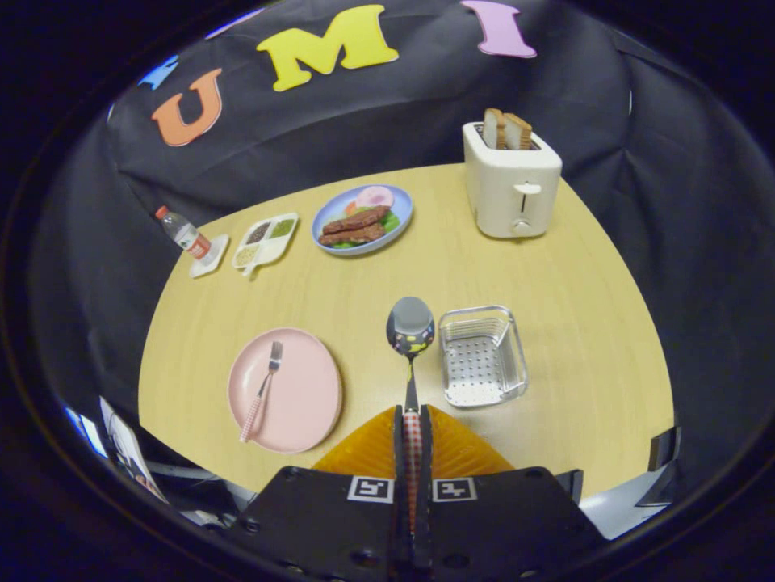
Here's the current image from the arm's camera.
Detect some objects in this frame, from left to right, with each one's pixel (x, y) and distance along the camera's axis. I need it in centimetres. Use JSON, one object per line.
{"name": "white coaster", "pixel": [219, 244], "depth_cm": 54.2}
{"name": "pink plate", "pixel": [301, 406], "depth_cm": 30.5}
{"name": "brown sausage", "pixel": [360, 220], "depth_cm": 45.0}
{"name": "brown sausage", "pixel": [374, 231], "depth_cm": 43.4}
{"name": "blue plate", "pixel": [403, 206], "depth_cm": 49.4}
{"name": "wire basket", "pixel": [484, 361], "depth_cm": 31.4}
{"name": "bread slice", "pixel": [494, 122], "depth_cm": 32.6}
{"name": "white toaster", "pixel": [511, 193], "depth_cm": 34.1}
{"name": "bread slice", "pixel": [517, 132], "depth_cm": 32.1}

